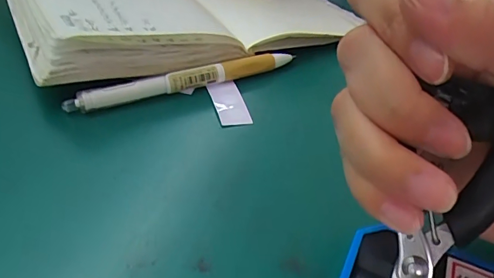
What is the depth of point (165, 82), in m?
0.251
